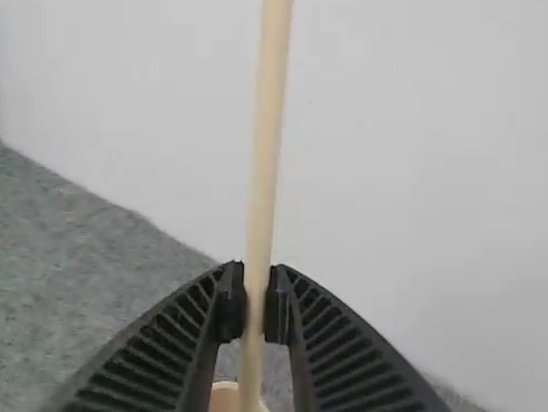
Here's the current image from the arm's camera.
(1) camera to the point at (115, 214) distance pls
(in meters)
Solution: The depth is 0.491 m.
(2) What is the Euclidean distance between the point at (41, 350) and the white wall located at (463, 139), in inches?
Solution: ~12.8 in
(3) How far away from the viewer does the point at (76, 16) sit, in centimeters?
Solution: 43.9 cm from the camera.
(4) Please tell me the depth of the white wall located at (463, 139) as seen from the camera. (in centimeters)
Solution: Somewhere near 33.9 cm.
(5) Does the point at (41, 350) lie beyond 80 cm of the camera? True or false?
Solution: False.
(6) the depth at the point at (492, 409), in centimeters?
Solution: Depth: 41.1 cm.
